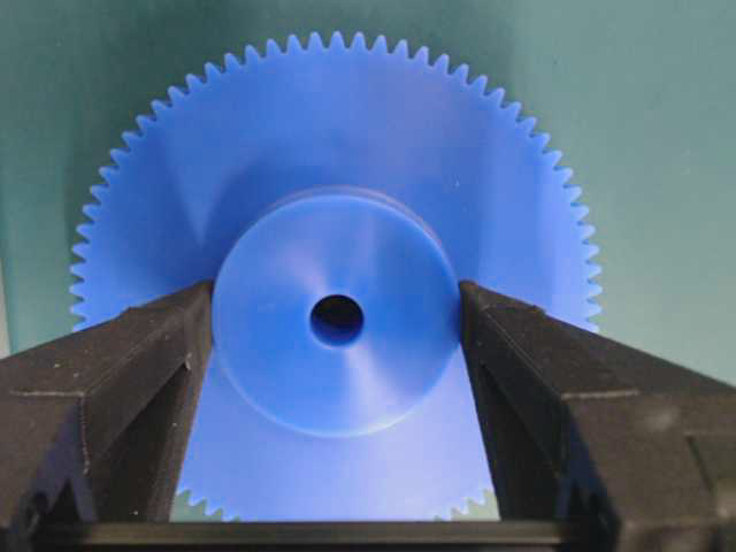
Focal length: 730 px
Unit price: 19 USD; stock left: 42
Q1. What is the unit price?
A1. 19 USD

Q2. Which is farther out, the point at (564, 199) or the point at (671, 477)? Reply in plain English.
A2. That would be the point at (564, 199).

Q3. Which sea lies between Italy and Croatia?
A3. The Adriatic Sea lies between Italy and Croatia.

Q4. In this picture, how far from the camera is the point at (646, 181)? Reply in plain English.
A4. The camera is 6.9 inches from the point at (646, 181).

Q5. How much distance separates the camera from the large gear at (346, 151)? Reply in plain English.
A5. The large gear at (346, 151) sits about 6.2 inches away.

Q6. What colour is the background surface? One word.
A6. Green

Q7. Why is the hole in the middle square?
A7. The hole in the middle is actually round, not square.

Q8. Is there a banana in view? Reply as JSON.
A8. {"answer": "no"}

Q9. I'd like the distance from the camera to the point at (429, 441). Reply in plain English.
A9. 6.7 inches, roughly.

